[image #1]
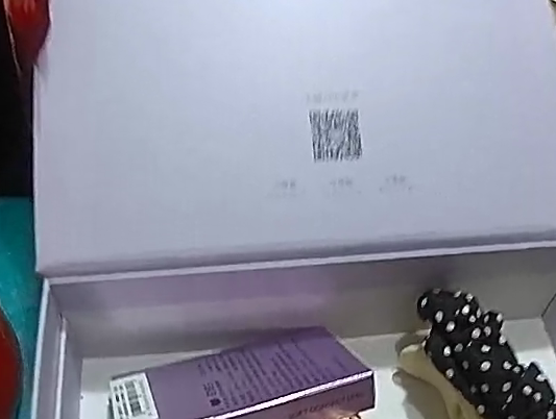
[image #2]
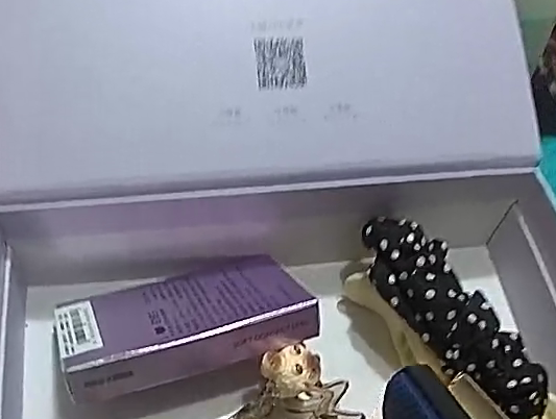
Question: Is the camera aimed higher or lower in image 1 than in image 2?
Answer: higher

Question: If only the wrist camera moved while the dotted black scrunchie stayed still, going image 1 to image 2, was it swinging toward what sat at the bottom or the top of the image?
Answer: the bottom

